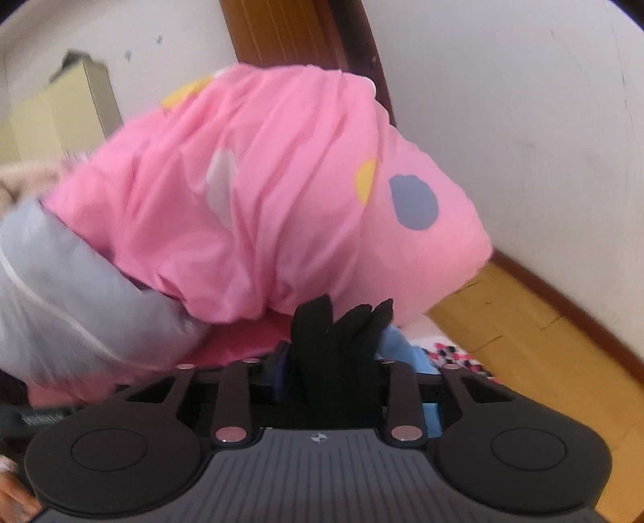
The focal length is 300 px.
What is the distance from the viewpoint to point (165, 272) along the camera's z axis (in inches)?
9.54

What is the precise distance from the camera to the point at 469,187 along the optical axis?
106.3cm

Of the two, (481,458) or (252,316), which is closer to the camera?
(481,458)

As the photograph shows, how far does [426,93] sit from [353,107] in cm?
113.3

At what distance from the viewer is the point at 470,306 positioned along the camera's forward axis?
3.281ft

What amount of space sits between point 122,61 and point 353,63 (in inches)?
68.61

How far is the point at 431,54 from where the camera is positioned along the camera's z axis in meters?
0.876

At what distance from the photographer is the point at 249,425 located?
0.060 m

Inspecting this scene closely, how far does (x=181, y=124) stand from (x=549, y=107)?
862 millimetres

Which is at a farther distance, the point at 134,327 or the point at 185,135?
the point at 134,327

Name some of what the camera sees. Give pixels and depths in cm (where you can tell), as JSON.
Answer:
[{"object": "wooden floor", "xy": [523, 342], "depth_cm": 79.7}, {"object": "black garment", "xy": [334, 342]}, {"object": "pink quilt", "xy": [262, 193], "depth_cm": 20.1}]

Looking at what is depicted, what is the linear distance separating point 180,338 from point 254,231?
14.6 centimetres

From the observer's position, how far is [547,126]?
0.569 meters

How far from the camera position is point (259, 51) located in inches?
58.65

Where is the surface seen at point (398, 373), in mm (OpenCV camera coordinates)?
(25, 30, 86)

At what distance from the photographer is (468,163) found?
1.005 meters

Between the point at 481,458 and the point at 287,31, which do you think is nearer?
the point at 481,458

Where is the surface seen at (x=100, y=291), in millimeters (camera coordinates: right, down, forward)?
(-195, 15, 218)
